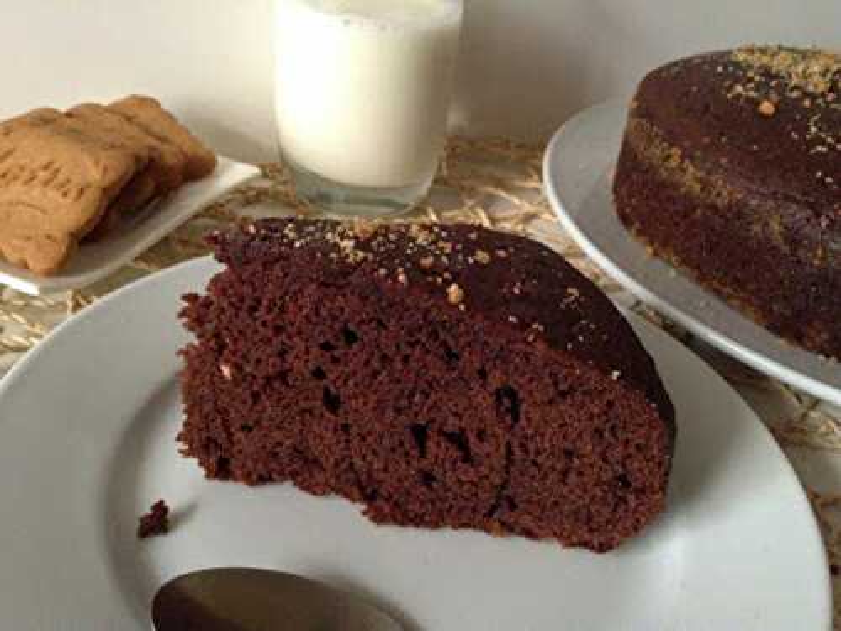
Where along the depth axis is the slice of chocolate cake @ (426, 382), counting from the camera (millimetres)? 343 mm
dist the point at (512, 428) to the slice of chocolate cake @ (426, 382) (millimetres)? 22 mm
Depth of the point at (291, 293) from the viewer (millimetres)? 344 mm
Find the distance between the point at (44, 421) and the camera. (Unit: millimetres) 334 mm
